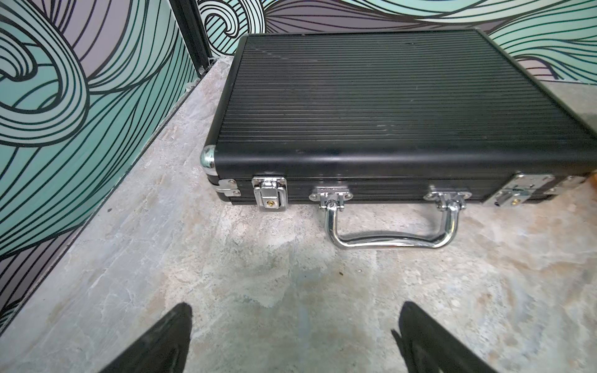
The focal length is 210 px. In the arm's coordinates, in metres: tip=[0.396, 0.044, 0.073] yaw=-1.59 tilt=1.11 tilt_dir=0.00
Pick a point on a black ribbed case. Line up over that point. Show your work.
Black ribbed case: at (387, 97)
Where the gripper would land: (299, 326)
Error right in the picture: about 0.083 m
Error up in the picture: about 0.155 m
Picture right, in the arm's axes = (cos(yaw), sin(yaw)) = (cos(-1.59), sin(-1.59)) = (-0.019, -1.000)
Picture up, in the arm's axes = (-sin(yaw), cos(yaw)) = (1.000, -0.019)
Move = error right * picture right + error up * picture up = 0.083 * (-0.019, -1.000) + 0.155 * (1.000, -0.019) = (0.153, -0.086) m
New position = tip + move = (0.396, 0.044) + (0.153, -0.086) = (0.549, -0.042) m
Length of the move = sqrt(0.153^2 + (-0.086)^2) = 0.176 m
Lined up already (within 0.02 m)? 0.176 >= 0.02, so no
